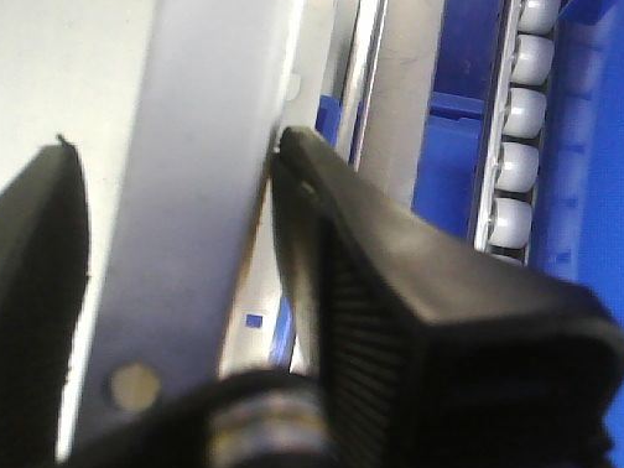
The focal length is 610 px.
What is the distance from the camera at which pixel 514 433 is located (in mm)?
61

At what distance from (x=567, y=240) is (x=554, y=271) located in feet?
0.06

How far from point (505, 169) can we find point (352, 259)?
0.983 ft

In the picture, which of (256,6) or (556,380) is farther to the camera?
(256,6)

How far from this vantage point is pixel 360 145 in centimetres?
30.8

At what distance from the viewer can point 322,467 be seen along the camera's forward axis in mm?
53

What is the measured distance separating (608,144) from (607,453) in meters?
0.24

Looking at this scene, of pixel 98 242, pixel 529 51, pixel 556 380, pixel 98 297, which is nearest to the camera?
pixel 556 380

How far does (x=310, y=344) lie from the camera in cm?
10.4

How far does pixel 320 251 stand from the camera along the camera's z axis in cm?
9.2

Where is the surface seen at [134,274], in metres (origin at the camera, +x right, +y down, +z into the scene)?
(-0.024, 0.005, 0.085)

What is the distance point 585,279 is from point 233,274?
9.06 inches

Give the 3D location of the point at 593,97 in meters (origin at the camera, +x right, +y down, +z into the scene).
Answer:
(0.141, -0.069, 0.300)

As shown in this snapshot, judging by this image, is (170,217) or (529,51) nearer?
(170,217)

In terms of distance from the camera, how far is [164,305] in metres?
0.09

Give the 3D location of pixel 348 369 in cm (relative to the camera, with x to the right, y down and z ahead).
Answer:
(0.5, 1.8, 8.3)

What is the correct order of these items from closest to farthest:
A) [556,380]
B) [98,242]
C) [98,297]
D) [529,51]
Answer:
[556,380], [98,297], [98,242], [529,51]

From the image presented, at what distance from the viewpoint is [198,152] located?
89 mm

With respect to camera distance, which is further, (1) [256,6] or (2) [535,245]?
(2) [535,245]

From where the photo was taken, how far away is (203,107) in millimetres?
89

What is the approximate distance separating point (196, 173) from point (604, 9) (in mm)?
288

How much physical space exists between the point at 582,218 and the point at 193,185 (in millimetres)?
248

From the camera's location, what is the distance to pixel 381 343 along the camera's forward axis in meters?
0.07
